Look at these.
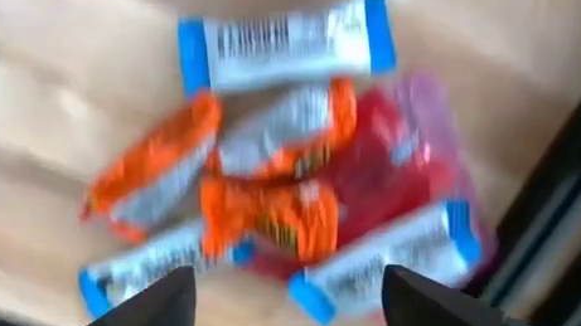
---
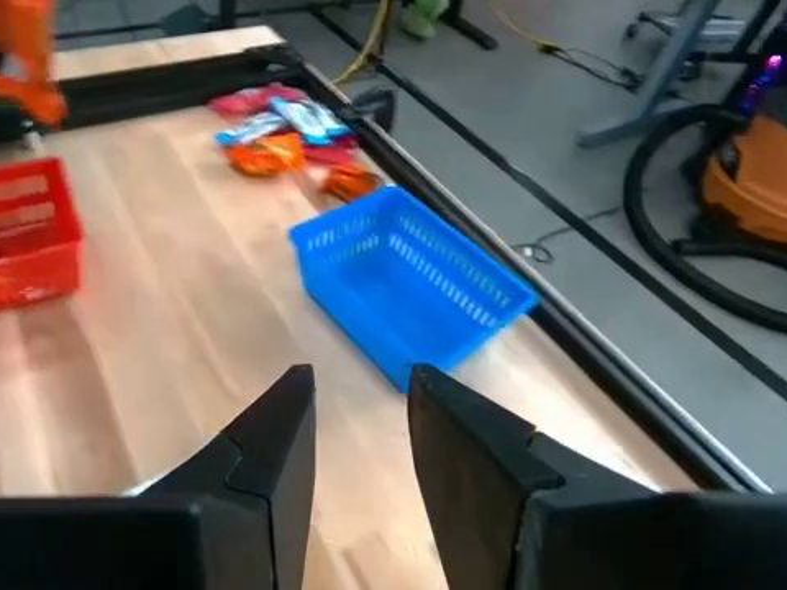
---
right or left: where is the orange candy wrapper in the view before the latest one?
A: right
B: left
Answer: B
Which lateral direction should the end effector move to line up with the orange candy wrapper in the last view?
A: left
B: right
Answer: A
